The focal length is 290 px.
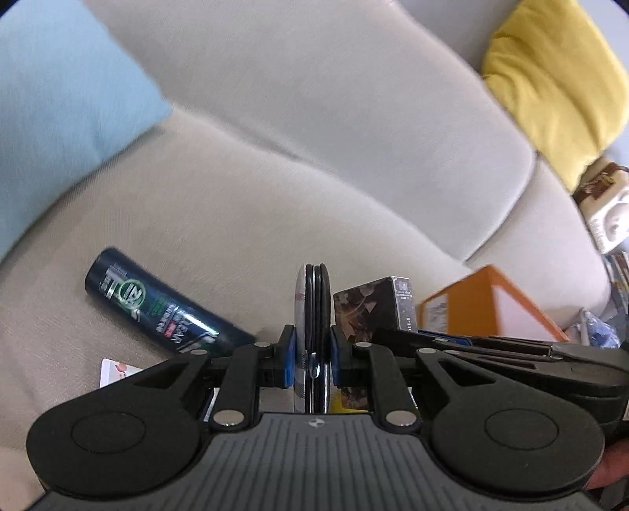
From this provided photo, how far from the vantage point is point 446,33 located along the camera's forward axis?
0.329 metres

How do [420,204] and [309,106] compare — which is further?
[420,204]

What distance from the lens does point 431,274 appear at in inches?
16.78

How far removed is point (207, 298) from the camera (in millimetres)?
225

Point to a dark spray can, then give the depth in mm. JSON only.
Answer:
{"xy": [156, 304], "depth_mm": 177}

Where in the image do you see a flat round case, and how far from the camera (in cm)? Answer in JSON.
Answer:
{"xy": [311, 311], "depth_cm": 13.2}

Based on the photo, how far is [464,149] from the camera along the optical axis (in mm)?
362

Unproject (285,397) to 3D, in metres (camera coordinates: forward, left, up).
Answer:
(0.212, 0.023, -0.106)

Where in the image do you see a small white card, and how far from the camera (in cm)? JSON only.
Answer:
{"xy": [116, 372], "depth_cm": 15.6}

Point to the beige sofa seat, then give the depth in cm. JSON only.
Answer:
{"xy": [236, 196], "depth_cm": 29.7}

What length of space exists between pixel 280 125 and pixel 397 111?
151mm

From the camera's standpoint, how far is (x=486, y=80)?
32.8 centimetres

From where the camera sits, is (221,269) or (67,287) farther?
(221,269)

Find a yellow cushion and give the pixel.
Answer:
(558, 83)

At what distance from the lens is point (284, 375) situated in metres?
0.095

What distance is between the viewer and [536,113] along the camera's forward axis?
13.15 inches

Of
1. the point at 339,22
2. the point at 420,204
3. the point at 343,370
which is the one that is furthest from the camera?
the point at 420,204

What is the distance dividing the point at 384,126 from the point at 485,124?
0.543ft

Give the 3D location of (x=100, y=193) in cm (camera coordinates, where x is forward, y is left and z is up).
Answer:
(21.0, 20.0, 6.5)

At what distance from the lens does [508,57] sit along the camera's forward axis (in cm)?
30.6

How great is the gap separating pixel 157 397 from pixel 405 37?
1.319 feet

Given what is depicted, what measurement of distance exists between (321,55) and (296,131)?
0.105m
